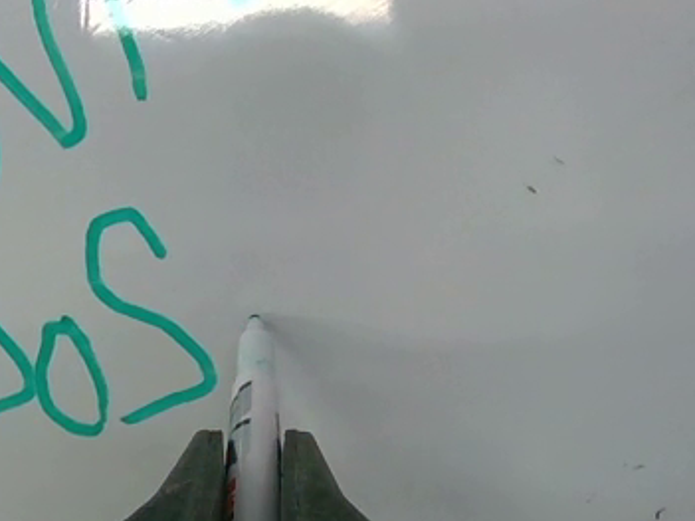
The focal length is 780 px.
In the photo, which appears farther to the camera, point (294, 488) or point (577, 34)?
point (577, 34)

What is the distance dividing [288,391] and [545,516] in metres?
0.080

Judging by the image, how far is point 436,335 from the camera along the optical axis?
19.4cm

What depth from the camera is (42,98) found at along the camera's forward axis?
0.172 m

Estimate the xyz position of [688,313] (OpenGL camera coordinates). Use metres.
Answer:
(0.085, -0.014, -0.200)

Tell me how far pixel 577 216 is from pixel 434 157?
3.8 centimetres

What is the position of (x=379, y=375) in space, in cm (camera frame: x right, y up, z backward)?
(0.8, -2.9, -19.5)

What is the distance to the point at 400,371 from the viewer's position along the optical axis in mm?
195

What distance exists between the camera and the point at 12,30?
0.551 ft

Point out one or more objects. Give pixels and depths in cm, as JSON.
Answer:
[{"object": "white marker", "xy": [248, 444], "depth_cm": 13.0}]

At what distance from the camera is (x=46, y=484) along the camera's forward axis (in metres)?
0.191

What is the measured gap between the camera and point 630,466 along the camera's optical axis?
0.209 metres

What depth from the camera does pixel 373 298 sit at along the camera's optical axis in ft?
0.624

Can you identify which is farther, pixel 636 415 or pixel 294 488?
pixel 636 415

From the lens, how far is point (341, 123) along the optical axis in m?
0.180

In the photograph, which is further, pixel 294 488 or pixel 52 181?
pixel 52 181

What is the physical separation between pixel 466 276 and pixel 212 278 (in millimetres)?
61

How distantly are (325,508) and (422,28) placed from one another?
11.4 centimetres
